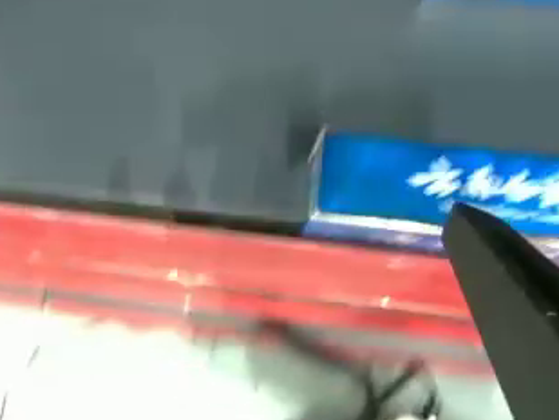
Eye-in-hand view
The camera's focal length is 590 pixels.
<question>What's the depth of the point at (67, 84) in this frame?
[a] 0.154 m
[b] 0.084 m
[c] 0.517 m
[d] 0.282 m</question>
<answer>[d]</answer>
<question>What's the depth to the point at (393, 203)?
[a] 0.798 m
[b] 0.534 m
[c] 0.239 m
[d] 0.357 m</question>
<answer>[c]</answer>
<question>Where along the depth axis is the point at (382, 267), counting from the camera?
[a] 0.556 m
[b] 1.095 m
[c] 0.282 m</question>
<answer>[c]</answer>
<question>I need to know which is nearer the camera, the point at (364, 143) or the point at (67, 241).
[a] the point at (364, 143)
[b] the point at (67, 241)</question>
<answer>[a]</answer>
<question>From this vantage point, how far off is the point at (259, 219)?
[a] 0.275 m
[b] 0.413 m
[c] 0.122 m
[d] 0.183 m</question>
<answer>[a]</answer>
